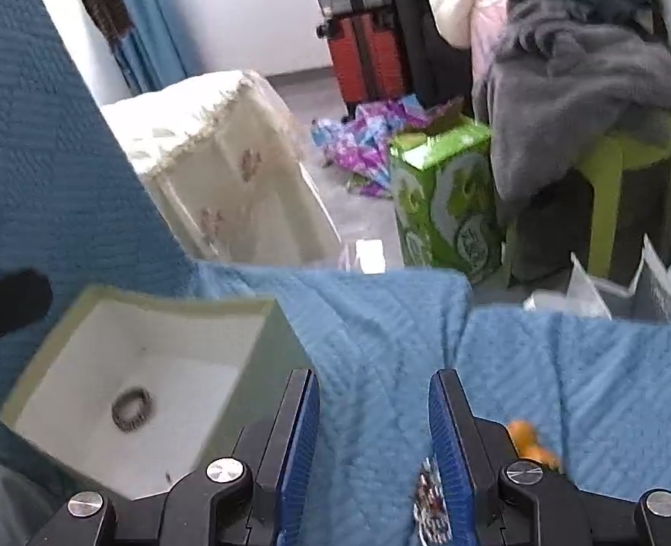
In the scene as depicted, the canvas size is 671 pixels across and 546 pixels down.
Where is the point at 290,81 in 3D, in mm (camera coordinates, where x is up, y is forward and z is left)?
(1002, 2315, 245)

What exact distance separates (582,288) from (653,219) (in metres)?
0.287

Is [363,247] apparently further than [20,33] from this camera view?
Yes

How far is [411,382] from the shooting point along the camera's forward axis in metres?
0.384

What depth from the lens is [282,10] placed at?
2033 millimetres

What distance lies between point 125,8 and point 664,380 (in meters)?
1.925

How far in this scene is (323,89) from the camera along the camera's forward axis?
7.055ft

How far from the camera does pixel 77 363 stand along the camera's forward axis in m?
0.423

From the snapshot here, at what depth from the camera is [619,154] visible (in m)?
0.533

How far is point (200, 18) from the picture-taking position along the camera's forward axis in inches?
84.04

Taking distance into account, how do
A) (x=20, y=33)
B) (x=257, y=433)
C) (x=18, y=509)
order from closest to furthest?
(x=257, y=433) < (x=18, y=509) < (x=20, y=33)

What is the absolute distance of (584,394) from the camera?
12.98 inches

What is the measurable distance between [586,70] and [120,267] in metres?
0.633

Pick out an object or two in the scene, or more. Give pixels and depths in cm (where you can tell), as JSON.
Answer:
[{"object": "cream-covered table", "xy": [220, 166], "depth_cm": 71.2}, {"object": "dark ring", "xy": [132, 407]}, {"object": "shallow white box", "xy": [159, 322], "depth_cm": 42.7}, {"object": "green carton", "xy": [444, 204], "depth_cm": 81.1}]

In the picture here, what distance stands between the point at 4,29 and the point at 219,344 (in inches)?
15.54

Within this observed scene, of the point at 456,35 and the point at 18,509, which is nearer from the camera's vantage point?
the point at 18,509

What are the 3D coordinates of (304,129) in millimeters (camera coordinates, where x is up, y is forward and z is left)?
(574, 1821, 128)

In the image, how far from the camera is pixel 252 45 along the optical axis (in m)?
2.209
